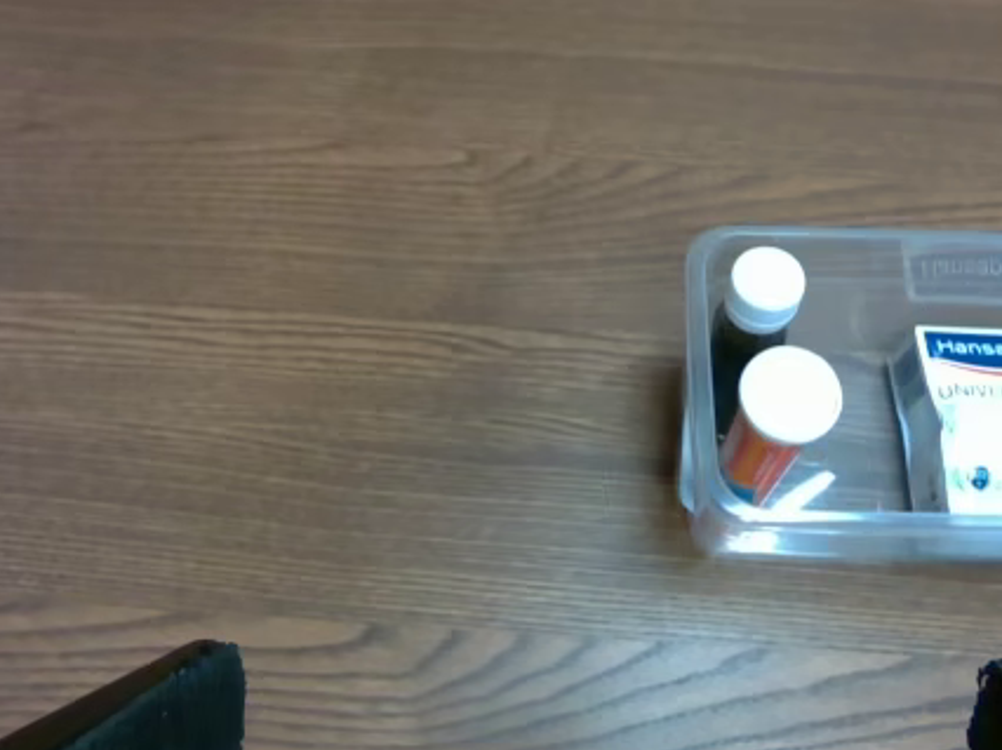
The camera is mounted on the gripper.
[request] Planning a pinch grasp: is the bottle near (786, 386) narrower than the 1 cm finger gap? (Y/N)
[reply] N
[request] camera to the bottle near (786, 386) distance pls
[reply] 25.4 cm
